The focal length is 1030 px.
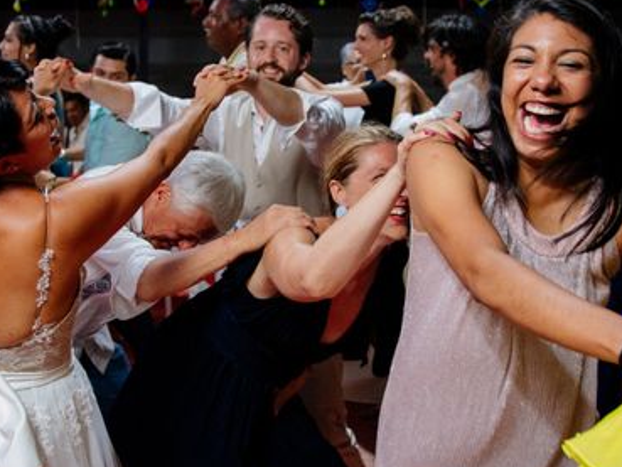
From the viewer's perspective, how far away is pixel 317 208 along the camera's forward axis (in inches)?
136

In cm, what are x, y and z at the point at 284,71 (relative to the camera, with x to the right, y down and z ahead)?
(-9, -53, 335)

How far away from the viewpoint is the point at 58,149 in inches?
77.3

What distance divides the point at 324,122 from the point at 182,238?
1.07m

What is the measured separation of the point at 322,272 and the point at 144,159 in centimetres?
39

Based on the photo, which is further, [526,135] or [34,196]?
[34,196]

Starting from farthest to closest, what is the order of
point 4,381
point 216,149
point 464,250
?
point 216,149
point 4,381
point 464,250

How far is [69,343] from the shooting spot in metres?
1.90

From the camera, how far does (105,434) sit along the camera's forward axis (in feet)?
6.46

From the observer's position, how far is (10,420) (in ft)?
5.70

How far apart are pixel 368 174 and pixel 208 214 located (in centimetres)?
39

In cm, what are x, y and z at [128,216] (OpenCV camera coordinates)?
(-32, -3, 182)

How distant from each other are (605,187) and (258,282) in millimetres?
739

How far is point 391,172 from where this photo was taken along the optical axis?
158cm

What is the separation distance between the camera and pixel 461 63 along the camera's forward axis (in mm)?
4355

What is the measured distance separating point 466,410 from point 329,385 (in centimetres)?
143

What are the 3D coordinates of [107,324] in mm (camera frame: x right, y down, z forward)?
(-533, 238, 2703)

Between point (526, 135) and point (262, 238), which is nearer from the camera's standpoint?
point (526, 135)

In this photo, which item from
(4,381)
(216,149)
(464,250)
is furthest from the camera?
(216,149)

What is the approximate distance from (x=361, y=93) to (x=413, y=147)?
3.14 meters

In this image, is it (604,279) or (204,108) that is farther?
(204,108)

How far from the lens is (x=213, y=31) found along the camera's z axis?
384cm

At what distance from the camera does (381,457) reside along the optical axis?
1.53 metres
